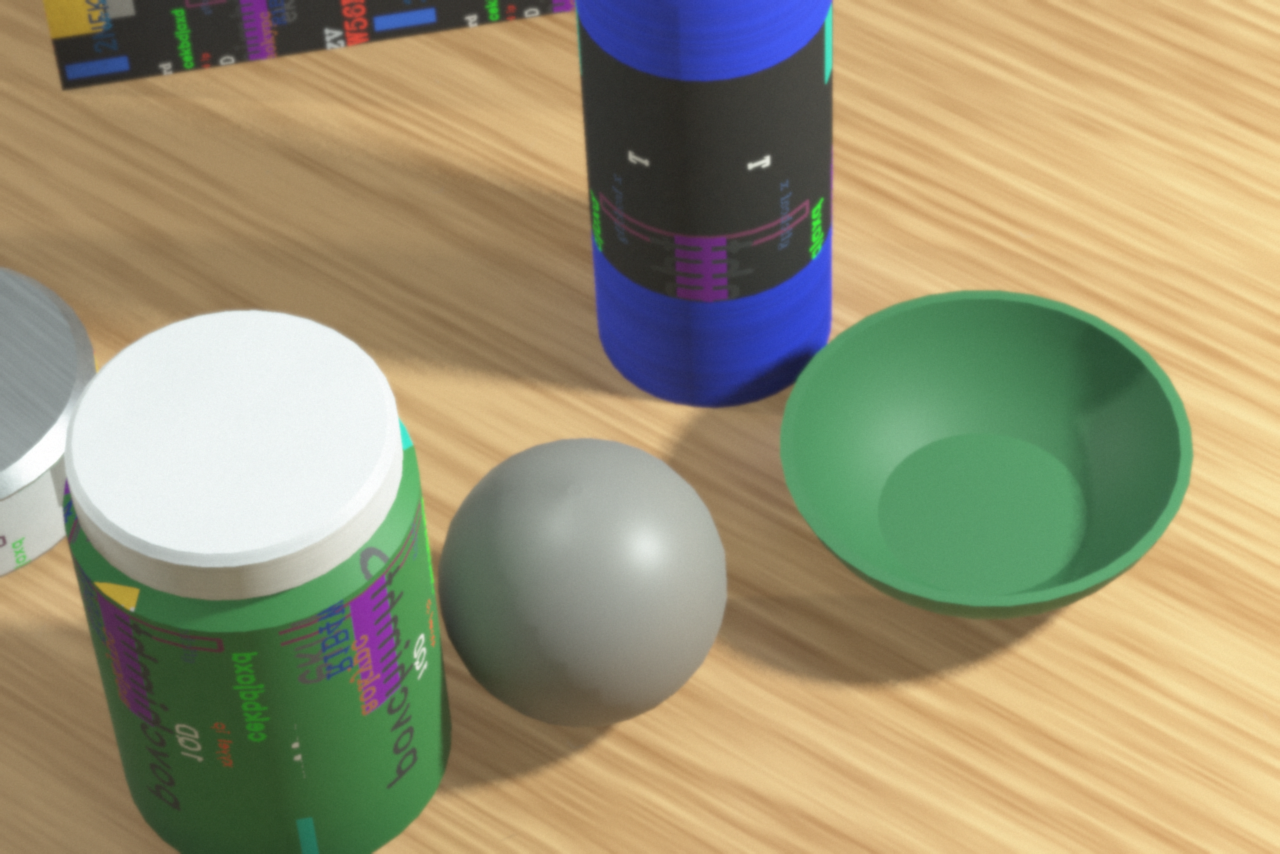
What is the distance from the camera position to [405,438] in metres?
0.821

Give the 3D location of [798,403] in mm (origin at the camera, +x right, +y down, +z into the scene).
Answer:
(38, -6, 914)

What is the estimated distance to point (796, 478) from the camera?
89.9 cm

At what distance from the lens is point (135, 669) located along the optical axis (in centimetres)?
81.4

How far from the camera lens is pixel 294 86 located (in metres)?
1.034

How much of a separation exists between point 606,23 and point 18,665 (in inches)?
8.26

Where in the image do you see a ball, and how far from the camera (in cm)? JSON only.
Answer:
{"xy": [582, 582], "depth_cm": 84.5}

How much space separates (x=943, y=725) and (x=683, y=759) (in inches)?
2.41

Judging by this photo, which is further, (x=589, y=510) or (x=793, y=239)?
(x=793, y=239)

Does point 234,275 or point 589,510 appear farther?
point 234,275

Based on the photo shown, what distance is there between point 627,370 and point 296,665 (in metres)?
0.182

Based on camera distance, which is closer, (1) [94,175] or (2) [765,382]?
(2) [765,382]

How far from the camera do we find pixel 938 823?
0.872 m

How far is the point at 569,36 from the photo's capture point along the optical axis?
104.3 cm

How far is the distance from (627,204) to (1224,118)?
192mm

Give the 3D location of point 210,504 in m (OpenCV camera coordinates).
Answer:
(-0.089, 0.016, 0.787)

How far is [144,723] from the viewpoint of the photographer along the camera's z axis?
831mm

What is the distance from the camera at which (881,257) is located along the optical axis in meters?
0.985
